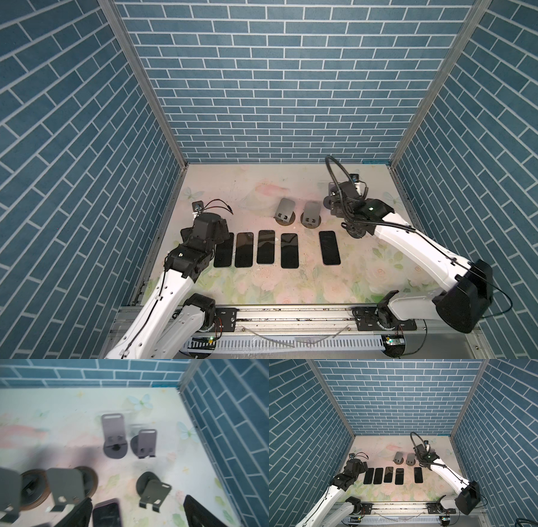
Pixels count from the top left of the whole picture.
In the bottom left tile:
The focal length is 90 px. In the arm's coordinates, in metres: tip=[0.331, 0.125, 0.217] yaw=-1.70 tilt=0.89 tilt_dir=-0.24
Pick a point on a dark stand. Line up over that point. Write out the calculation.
Dark stand: at (154, 490)
Spot straight below the gripper: (126, 494)
Error right in the image ≈ 0.064 m
Error up in the image ≈ 0.010 m
Image right, in the arm's axes = (cos(yaw), sin(yaw)) = (cos(-1.70), sin(-1.70)) = (-0.129, -0.992)
Image up, in the arm's axes = (-sin(yaw), cos(yaw)) = (0.992, -0.129)
Move = error right × image right + error up × image up = 0.064 × (-0.129, -0.992) + 0.010 × (0.992, -0.129) = (0.002, -0.065) m
Target = tip + move = (0.331, 0.125) + (0.002, -0.065) = (0.333, 0.060) m
Distance to move = √(0.002² + (-0.065)²) = 0.065 m
Lined up before moving (within 0.02 m)? 0.065 ≥ 0.02, so no
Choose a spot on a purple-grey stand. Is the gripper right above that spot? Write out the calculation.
Purple-grey stand: at (114, 436)
Spot straight below the gripper: (126, 494)
Error right in the image ≈ -0.042 m
Error up in the image ≈ 0.141 m
Image right, in the arm's axes = (cos(yaw), sin(yaw)) = (cos(-1.70), sin(-1.70)) = (-0.129, -0.992)
Image up, in the arm's axes = (-sin(yaw), cos(yaw)) = (0.992, -0.129)
Move = error right × image right + error up × image up = -0.042 × (-0.129, -0.992) + 0.141 × (0.992, -0.129) = (0.145, 0.023) m
Target = tip + move = (0.331, 0.125) + (0.145, 0.023) = (0.476, 0.148) m
Distance to move = √(0.145² + 0.023²) = 0.147 m
Lined up (within 0.02 m)? 0.147 ≥ 0.02, so no
